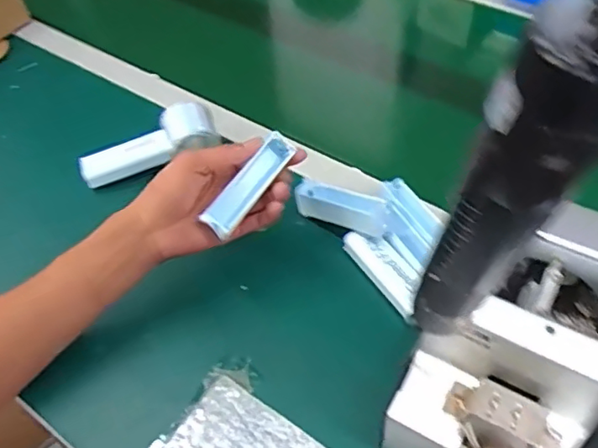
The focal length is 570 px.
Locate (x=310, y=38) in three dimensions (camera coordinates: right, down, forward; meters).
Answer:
(0.031, -0.501, 1.530)

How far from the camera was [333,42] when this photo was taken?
5.042 ft

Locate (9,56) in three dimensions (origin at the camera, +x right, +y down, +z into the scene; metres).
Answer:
(-0.409, -0.236, 0.800)

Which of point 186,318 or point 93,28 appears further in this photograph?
point 93,28

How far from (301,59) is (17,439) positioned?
3.705ft

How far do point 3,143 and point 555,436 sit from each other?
2.189 ft

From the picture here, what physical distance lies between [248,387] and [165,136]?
29.8 centimetres

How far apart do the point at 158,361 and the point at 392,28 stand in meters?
1.238

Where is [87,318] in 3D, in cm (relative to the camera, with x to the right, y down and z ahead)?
(-17.9, 8.1, 48.0)

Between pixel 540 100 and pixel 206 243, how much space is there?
0.374 metres

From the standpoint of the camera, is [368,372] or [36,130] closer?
[368,372]

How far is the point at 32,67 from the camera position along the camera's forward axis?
785 mm

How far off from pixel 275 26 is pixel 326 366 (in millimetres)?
1192

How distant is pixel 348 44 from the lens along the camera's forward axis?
1.537 meters

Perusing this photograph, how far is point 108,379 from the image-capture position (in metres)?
0.489

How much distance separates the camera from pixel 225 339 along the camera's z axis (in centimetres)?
51.2

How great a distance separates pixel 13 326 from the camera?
0.451 m

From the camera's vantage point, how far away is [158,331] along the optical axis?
52.1 cm

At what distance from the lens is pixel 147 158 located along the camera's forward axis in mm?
623

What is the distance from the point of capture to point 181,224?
0.486m

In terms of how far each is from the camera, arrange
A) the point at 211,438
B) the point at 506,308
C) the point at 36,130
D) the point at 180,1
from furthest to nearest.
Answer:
1. the point at 180,1
2. the point at 36,130
3. the point at 211,438
4. the point at 506,308

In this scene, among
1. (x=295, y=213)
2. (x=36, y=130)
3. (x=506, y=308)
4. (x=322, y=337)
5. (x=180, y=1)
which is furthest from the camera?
(x=180, y=1)

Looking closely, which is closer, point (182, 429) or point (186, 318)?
point (182, 429)
